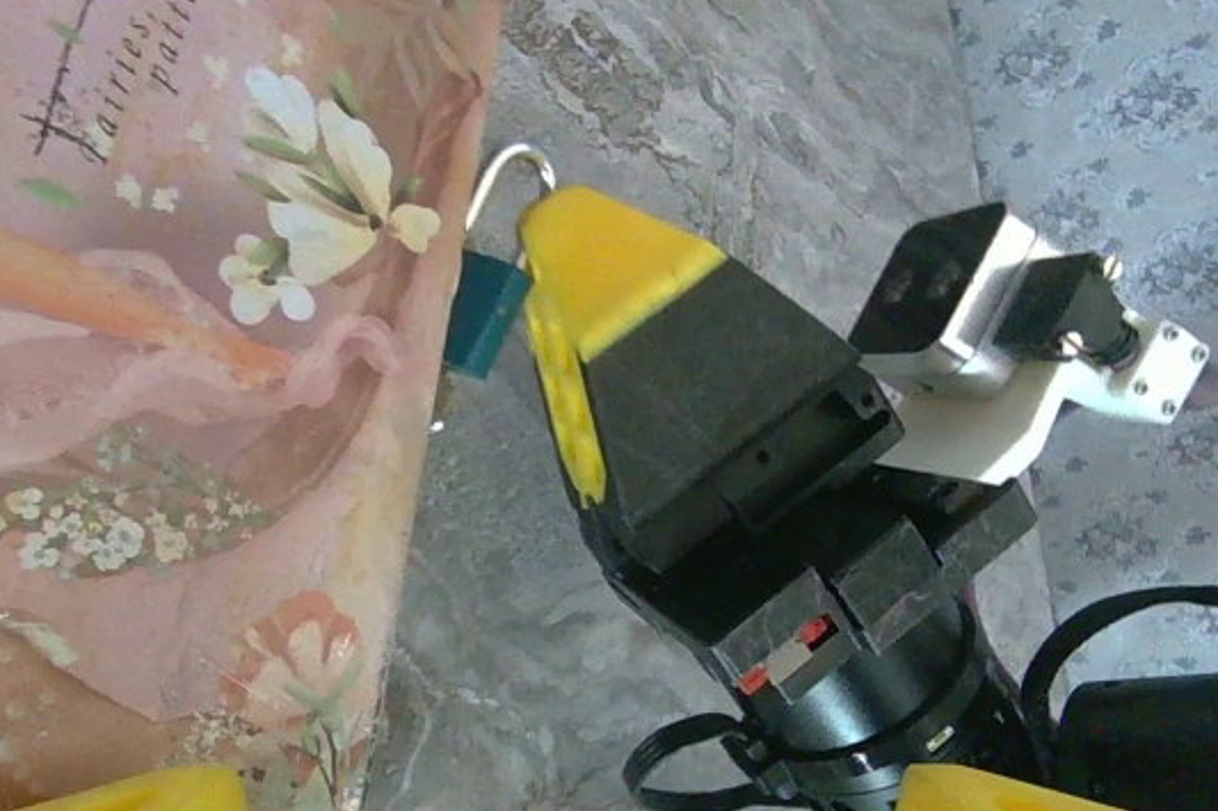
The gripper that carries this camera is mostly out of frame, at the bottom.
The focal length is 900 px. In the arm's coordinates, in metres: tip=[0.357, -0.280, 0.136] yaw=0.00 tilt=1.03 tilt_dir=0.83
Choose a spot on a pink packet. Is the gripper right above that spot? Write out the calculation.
Pink packet: at (87, 343)
Going straight down, the gripper lands at: (377, 787)
Gap right in the image ≈ -0.041 m
Gap up in the image ≈ 0.048 m
Image right, in the arm's axes = (cos(yaw), sin(yaw)) = (cos(0.00), sin(0.00)) = (1.000, 0.000)
Image up, in the arm's axes = (-sin(yaw), cos(yaw)) = (0.000, 1.000)
Move = gap right · image right + gap up · image up = -0.041 · (1.000, 0.000) + 0.048 · (0.000, 1.000) = (-0.041, 0.048) m
New position = tip + move = (0.357, -0.280) + (-0.041, 0.048) = (0.316, -0.232) m
Length of the move = √((-0.041)² + 0.048²) = 0.063 m
Lined up (within 0.02 m)? 0.063 ≥ 0.02, so no
